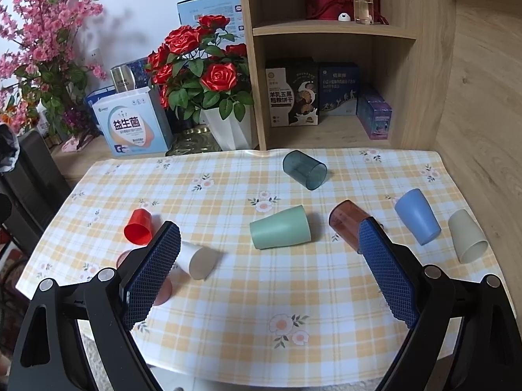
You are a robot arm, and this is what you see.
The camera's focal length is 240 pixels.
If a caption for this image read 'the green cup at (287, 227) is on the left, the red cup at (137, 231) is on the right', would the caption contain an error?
yes
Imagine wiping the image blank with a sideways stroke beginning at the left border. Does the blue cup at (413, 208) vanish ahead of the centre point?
no
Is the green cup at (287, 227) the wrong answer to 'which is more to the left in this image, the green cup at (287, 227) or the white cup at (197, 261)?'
yes
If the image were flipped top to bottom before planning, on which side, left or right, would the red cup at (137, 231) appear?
left
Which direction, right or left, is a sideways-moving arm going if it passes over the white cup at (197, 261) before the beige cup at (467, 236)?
right
